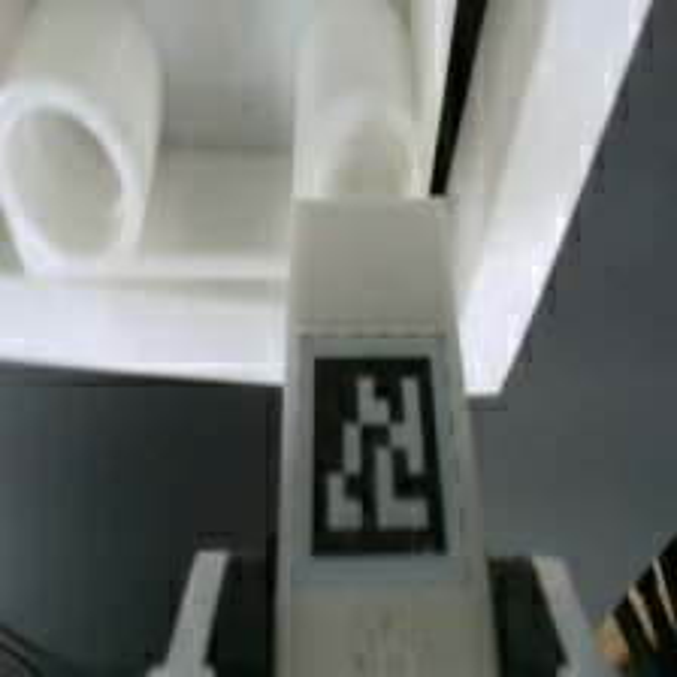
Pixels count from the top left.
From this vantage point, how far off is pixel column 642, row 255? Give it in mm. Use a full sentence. From the lens, pixel column 642, row 255 is about 170 millimetres away.
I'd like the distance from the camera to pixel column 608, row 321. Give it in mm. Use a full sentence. Pixel column 608, row 321 has a depth from the camera of 185 millimetres.
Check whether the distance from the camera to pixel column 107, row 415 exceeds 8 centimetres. yep
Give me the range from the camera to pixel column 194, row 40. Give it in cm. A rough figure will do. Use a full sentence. Measured from the camera, pixel column 194, row 40 is 13 centimetres away.
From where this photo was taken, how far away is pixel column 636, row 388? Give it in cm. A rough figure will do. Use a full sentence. In camera coordinates, pixel column 636, row 388 has a depth of 20 centimetres.
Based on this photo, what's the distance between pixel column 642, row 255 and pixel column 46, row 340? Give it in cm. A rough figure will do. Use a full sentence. The actual distance between pixel column 642, row 255 and pixel column 46, row 340 is close to 19 centimetres.
